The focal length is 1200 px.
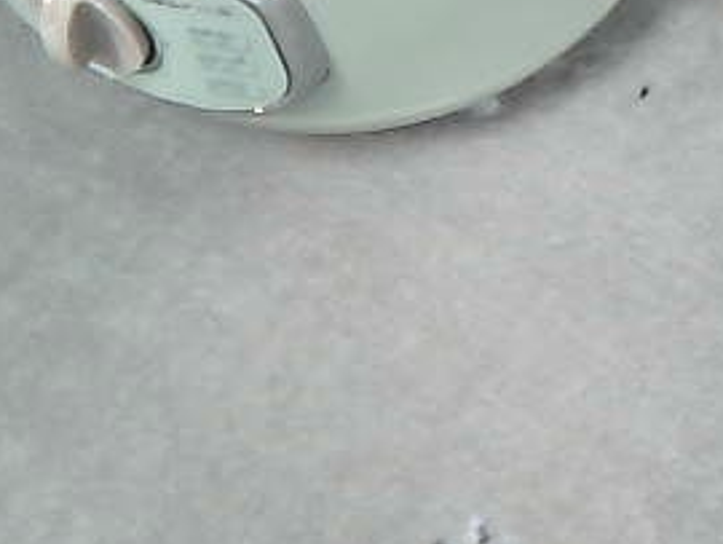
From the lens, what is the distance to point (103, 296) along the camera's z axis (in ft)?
1.36

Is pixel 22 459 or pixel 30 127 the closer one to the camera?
pixel 22 459

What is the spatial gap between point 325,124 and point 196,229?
0.06 meters

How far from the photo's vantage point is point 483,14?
0.35 metres

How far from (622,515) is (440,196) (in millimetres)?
123

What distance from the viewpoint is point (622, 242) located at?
39.6cm

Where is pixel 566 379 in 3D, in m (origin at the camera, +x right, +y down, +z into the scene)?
(0.066, 0.034, 0.383)

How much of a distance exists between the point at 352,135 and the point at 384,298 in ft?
0.20

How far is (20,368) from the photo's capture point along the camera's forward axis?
0.41 metres

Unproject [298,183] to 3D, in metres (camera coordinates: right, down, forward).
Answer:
(-0.021, -0.030, 0.420)

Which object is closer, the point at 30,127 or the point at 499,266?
the point at 499,266

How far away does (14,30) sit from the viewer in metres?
0.46

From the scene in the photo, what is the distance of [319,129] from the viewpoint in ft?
1.29

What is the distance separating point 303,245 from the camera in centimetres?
41.2

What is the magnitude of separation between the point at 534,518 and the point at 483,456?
25 millimetres

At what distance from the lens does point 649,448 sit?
0.37 metres

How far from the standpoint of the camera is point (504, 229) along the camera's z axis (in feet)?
1.33

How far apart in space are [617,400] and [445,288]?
6.8 centimetres

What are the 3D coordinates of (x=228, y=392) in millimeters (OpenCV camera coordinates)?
(-43, 39, 397)

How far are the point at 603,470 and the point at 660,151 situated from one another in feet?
0.37
